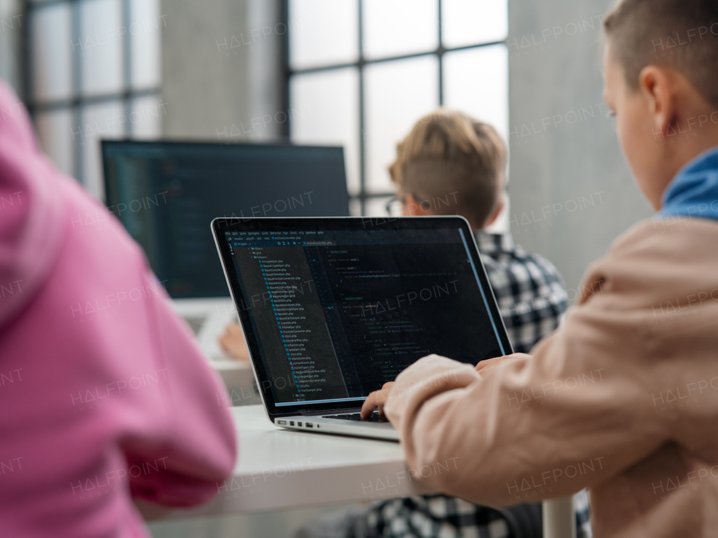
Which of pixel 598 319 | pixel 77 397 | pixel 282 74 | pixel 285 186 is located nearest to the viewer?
pixel 77 397

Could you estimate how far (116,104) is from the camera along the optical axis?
3.92 metres

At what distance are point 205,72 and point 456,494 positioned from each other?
283cm

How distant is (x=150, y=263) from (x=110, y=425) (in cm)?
139

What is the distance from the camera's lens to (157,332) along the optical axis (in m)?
0.51

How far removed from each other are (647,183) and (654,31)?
15 cm

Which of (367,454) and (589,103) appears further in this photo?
(589,103)

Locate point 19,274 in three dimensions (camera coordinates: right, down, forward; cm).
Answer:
(-19, 0, 41)

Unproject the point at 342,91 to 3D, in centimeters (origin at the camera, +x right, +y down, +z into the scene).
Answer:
(-7, -76, 315)

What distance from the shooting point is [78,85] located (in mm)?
4145

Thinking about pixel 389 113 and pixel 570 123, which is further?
pixel 389 113

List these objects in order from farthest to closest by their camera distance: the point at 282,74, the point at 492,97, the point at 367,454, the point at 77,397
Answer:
the point at 282,74, the point at 492,97, the point at 367,454, the point at 77,397

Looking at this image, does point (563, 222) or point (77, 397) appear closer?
point (77, 397)

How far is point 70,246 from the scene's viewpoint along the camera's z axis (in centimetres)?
45

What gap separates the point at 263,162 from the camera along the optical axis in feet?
5.97

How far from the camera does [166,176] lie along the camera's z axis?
1.77 metres

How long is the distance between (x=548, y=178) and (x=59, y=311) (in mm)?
1953

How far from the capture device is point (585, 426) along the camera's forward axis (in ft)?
2.01

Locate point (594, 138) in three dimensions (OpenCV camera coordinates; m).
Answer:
(0.68, -0.38, 2.14)

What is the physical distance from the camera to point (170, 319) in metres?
0.52

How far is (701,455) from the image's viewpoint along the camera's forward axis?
0.62 metres

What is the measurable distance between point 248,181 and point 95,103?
262 centimetres

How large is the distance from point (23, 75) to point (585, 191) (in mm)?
3531
